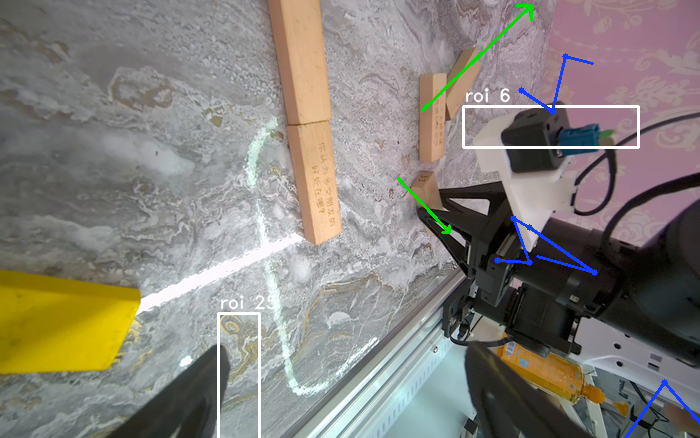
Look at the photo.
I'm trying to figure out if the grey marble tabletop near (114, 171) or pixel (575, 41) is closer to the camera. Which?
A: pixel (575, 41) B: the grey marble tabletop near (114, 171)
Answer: B
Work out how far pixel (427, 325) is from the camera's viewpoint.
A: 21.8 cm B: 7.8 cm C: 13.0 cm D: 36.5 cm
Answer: D
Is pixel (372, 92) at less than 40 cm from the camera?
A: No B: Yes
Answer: B
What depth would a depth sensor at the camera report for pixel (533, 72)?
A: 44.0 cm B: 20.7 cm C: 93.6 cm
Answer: A
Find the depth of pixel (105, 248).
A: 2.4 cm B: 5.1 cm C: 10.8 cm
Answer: C
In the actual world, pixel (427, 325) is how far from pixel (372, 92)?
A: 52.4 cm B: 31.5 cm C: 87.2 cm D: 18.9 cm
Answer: B
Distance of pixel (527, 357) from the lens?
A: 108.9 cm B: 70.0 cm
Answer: B
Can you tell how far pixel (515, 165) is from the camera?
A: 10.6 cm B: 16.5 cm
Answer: B
